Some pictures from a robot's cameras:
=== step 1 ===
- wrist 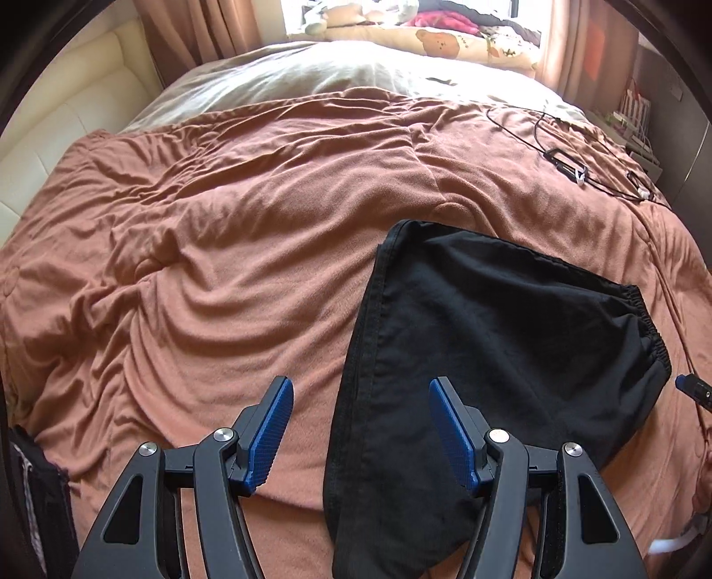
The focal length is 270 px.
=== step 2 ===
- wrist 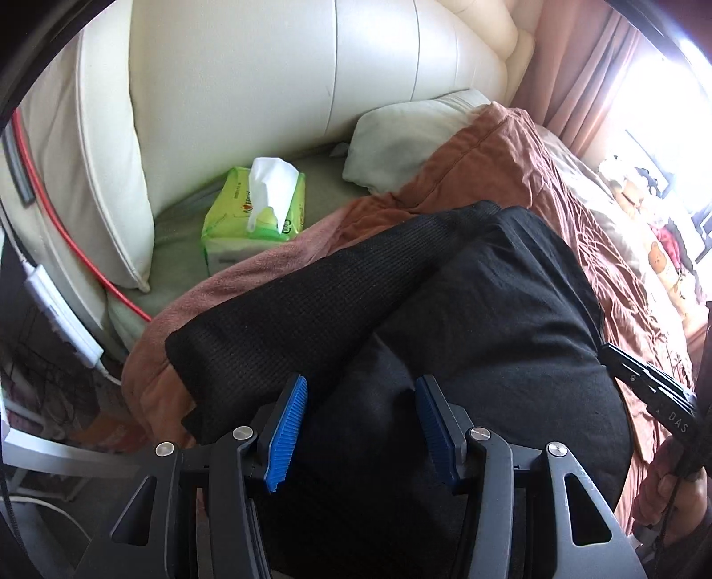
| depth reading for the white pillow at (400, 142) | 316 mm |
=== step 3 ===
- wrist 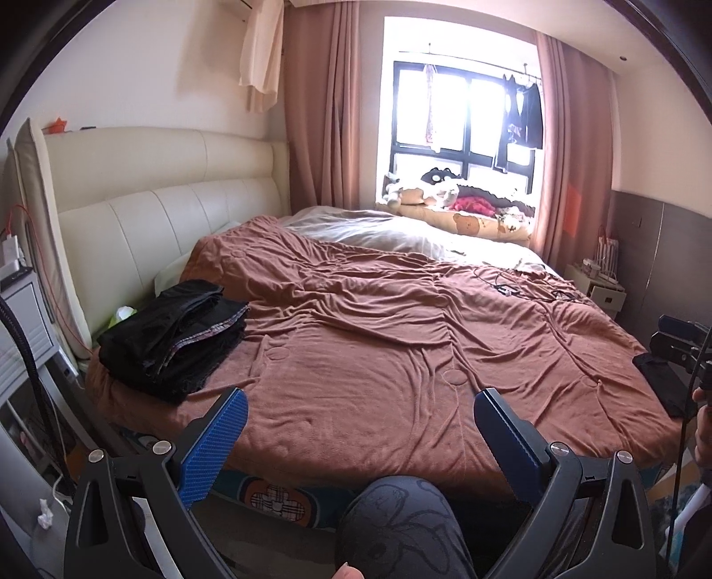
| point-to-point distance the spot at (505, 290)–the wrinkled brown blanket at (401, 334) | 530 mm |
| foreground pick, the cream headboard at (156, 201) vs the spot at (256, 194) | The cream headboard at (156, 201) |
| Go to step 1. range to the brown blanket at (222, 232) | 290 mm |
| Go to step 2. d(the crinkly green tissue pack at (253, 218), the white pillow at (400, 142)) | 238 mm |
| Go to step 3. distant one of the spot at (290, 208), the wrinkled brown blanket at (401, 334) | The spot at (290, 208) |
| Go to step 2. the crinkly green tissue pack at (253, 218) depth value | 197 mm |
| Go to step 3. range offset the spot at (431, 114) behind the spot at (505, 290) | 766 mm |
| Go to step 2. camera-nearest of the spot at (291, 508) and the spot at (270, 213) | The spot at (291, 508) |
